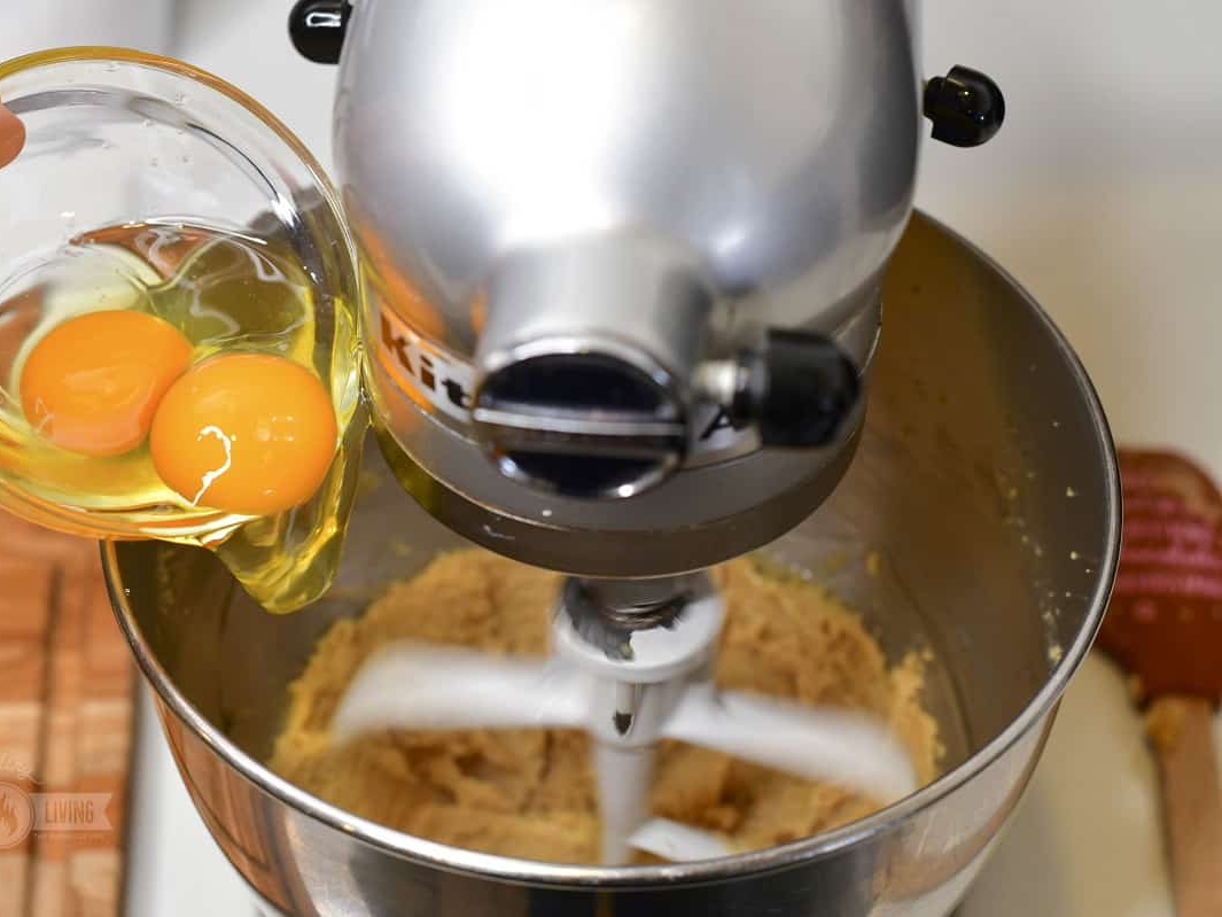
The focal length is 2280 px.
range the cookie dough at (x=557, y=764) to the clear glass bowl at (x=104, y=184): 18.6 cm
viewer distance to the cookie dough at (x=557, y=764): 57.2 cm
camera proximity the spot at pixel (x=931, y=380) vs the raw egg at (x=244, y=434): the raw egg at (x=244, y=434)
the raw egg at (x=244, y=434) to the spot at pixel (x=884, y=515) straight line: 20.3 cm
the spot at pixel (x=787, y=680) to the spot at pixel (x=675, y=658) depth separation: 10.9 cm
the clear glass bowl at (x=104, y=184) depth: 49.2 cm
